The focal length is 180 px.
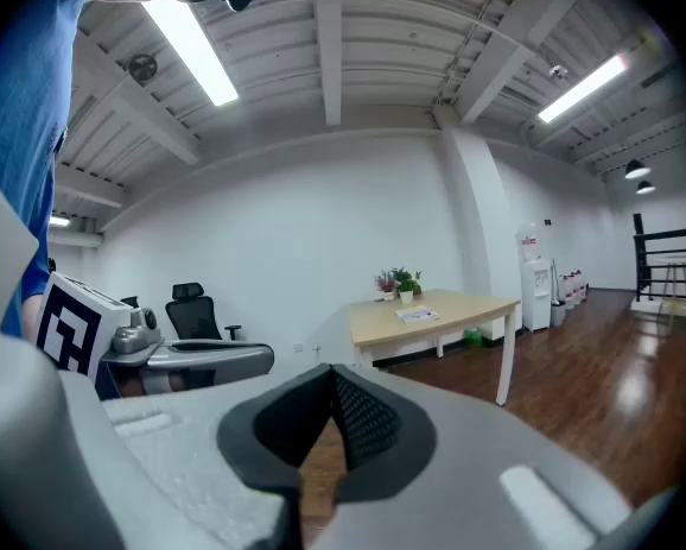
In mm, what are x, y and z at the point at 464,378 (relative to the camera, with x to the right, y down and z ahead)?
(1092, 914, 1304)

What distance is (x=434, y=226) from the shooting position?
184.4cm

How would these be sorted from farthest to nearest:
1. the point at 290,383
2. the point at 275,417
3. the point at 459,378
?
the point at 459,378, the point at 290,383, the point at 275,417

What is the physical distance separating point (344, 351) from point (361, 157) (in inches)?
83.78

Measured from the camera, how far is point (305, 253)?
177.6 centimetres

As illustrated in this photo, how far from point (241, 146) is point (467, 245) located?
2.871 meters

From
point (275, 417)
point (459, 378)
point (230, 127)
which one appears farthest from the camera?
point (230, 127)

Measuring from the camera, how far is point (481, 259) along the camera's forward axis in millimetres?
1701

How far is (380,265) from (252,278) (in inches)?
53.02

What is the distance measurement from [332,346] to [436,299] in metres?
1.096

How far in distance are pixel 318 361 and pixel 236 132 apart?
286.9 centimetres

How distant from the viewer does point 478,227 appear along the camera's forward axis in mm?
1662

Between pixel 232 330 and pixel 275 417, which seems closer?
pixel 275 417

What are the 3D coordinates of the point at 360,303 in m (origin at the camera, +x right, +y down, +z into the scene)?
(0.170, 0.280, 1.740)

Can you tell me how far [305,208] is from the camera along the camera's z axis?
177.5 centimetres

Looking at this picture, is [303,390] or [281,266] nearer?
[303,390]

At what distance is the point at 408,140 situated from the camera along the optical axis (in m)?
1.842

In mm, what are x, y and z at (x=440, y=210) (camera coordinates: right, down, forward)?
(1120, -726, 1850)

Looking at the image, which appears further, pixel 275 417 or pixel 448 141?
pixel 448 141

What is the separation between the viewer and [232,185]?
1.732 metres

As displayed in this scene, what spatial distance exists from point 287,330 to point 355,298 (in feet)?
2.557

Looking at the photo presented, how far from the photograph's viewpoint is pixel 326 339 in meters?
1.777

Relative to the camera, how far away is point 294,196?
1.769m
